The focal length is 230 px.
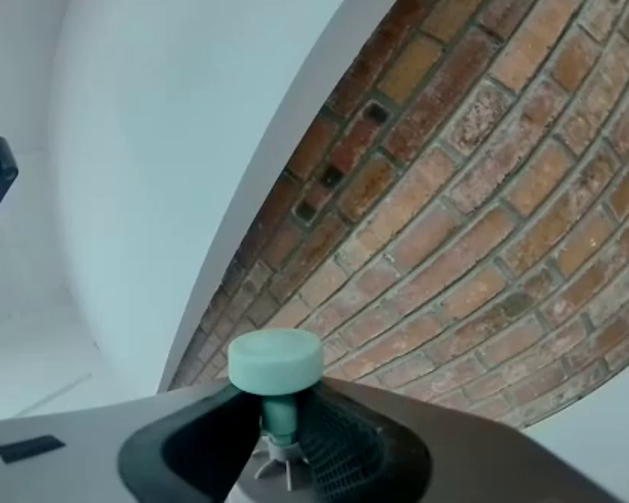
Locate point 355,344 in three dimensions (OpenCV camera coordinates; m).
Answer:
(0.085, 0.184, 0.436)

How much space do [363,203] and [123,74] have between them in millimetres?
575

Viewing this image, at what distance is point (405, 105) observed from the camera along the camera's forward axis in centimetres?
29.2

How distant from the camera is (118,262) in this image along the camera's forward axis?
56.0 centimetres

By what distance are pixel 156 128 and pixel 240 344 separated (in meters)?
0.42

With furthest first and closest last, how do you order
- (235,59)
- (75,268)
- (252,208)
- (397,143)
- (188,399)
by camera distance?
(75,268)
(252,208)
(397,143)
(235,59)
(188,399)

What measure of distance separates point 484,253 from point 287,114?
0.32m

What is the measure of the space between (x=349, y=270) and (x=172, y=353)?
2.012 ft

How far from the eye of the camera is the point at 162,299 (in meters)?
0.47

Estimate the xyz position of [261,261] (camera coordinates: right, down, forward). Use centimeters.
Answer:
(-11.4, 2.1, 48.4)

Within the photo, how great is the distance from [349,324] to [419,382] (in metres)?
0.18

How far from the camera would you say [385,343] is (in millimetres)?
406

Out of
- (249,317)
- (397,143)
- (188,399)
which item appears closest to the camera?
(188,399)

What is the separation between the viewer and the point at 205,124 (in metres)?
0.28

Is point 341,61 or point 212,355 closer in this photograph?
point 341,61

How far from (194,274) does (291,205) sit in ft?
0.72

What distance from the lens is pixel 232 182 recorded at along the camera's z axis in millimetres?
282

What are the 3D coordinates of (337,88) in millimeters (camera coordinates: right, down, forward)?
(41, -253, 321)

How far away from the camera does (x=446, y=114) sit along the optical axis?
0.27 m

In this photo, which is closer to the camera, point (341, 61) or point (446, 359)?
point (341, 61)

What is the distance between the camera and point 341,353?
0.46 m

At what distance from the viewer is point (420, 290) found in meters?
0.36

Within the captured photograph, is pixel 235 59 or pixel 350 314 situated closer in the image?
pixel 235 59
